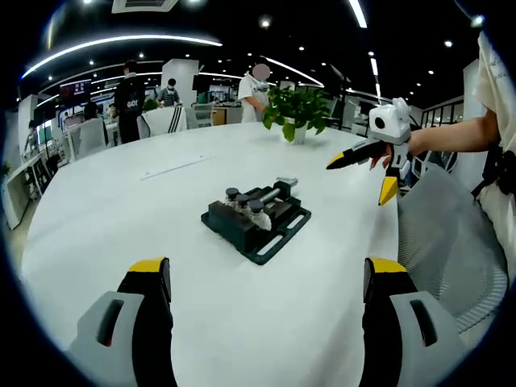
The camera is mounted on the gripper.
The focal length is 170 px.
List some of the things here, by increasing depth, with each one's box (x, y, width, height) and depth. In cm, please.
black knob screw: [249, 200, 15, 14], 22.1 cm
black knob screw: [236, 194, 14, 13], 22.7 cm
black knob screw: [226, 187, 13, 14], 23.7 cm
green potted plant: [263, 87, 67, 57], 73.4 cm
white chair: [137, 115, 14, 24], 81.8 cm
white chair: [185, 107, 13, 23], 109.0 cm
green potted plant: [143, 98, 15, 14], 224.5 cm
white chair: [193, 103, 21, 24], 298.2 cm
computer monitor: [193, 75, 18, 18], 331.9 cm

